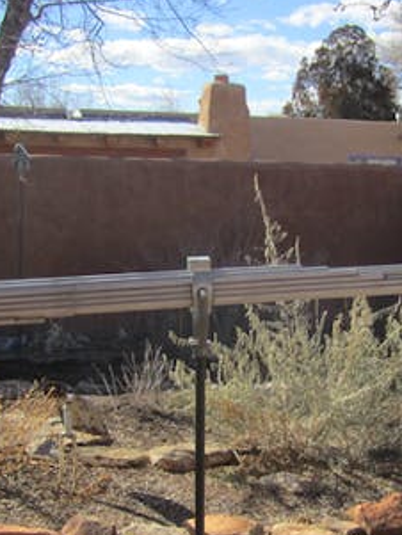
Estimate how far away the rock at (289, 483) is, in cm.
469.5
